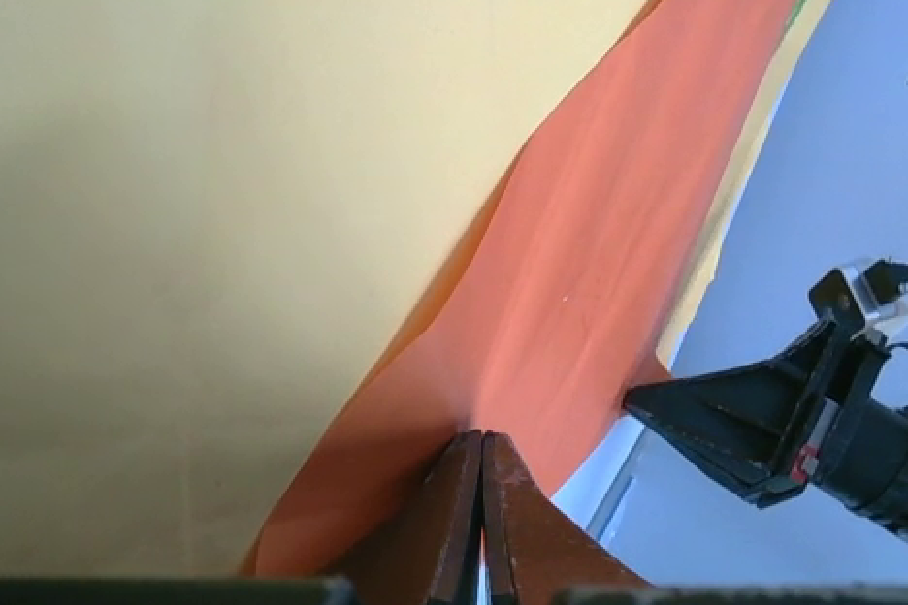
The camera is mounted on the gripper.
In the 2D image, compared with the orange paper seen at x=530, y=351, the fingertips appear lower.
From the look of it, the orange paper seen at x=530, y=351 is 19 cm from the camera.
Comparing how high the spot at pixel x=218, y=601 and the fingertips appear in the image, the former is lower.
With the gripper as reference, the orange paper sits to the right.
